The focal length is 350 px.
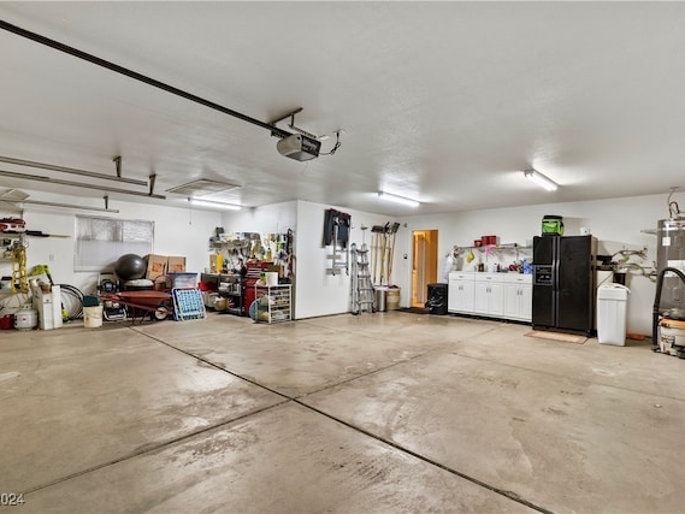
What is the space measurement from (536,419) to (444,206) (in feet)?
19.3

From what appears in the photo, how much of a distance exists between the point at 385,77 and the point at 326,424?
275 centimetres

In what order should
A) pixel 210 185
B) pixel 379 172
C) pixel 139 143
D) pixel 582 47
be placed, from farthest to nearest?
pixel 210 185 → pixel 379 172 → pixel 139 143 → pixel 582 47

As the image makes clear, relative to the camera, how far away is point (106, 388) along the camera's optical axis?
353cm

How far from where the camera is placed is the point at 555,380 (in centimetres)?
394

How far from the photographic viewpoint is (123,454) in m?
2.36

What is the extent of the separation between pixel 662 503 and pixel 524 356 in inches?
123

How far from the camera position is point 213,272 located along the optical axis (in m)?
9.80

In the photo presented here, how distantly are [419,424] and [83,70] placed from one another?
374 cm

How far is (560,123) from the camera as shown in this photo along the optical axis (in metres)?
3.34

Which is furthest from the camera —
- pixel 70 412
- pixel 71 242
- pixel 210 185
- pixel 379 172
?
pixel 71 242

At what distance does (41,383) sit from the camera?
3.65 metres

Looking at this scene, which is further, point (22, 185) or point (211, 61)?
point (22, 185)

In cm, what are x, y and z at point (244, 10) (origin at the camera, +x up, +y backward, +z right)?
(136, -191, -54)

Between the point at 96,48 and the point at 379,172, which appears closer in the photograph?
the point at 96,48

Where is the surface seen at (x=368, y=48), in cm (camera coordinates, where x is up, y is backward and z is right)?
(134, -223, 17)

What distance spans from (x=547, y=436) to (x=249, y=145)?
13.5 feet

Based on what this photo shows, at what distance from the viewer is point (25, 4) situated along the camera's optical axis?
6.19ft

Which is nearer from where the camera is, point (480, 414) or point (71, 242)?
point (480, 414)

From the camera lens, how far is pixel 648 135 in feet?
11.8

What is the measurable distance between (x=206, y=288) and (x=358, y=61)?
8.26m

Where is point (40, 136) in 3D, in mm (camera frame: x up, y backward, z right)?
(1364, -3927, -3423)

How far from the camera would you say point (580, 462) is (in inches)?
91.9
